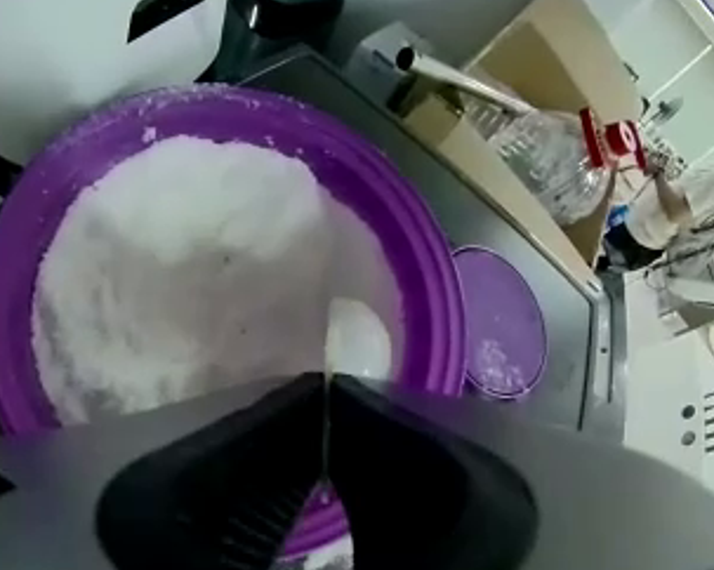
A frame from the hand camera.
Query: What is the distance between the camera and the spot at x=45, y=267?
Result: 10.7 centimeters.
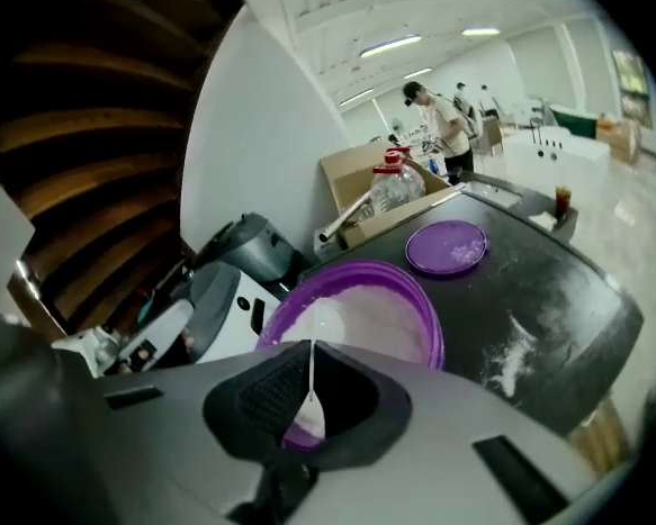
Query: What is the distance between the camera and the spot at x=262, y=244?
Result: 95.2 centimeters.
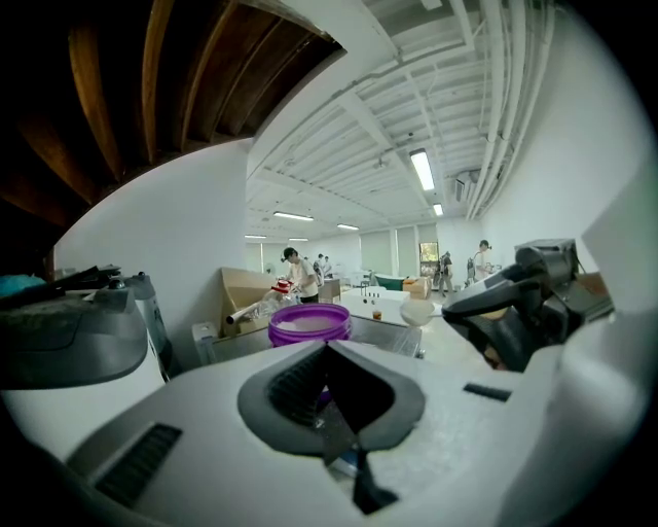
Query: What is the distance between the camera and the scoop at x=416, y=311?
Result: 16.8 centimeters.
